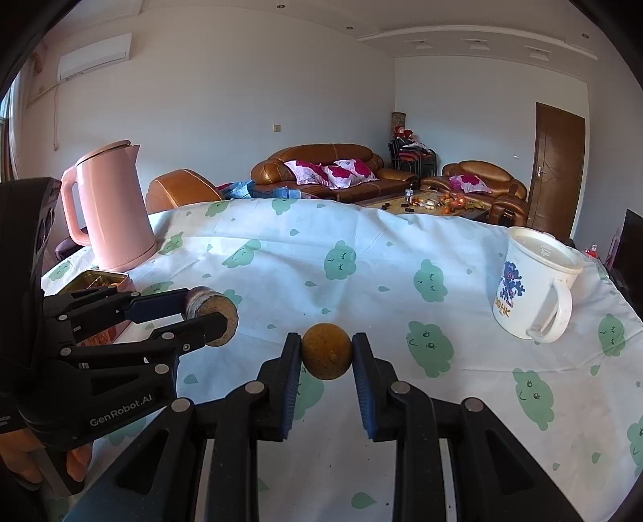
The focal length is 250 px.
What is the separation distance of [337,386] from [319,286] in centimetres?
13.3

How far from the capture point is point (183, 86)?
5.227 feet

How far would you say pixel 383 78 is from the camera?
320.3 centimetres

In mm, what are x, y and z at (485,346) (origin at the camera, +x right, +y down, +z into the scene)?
(156, 67, 195)

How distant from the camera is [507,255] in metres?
0.203

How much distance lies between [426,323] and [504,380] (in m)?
0.098

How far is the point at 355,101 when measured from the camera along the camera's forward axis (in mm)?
3072

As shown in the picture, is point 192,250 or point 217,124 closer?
point 192,250

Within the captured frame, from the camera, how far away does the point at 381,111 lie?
3.491 metres

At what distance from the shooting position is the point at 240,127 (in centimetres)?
222.7

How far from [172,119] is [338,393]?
2.678m

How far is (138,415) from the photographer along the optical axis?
6.6 centimetres

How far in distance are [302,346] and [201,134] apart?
8.824 feet

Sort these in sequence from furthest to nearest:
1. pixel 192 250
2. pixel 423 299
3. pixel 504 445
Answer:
pixel 192 250
pixel 423 299
pixel 504 445

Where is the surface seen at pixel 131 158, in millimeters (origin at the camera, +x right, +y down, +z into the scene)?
(-337, -207, 295)

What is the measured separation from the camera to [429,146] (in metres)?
3.520

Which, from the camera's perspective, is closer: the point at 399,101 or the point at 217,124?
the point at 217,124

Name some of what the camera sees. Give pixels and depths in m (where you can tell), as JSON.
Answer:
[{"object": "brown door", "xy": [559, 169]}, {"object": "round fruit", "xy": [326, 351], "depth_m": 0.107}, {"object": "tin", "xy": [101, 279]}, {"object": "mug", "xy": [535, 281], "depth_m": 0.166}, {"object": "kettle", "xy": [113, 209]}, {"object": "chunk", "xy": [230, 315], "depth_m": 0.160}]
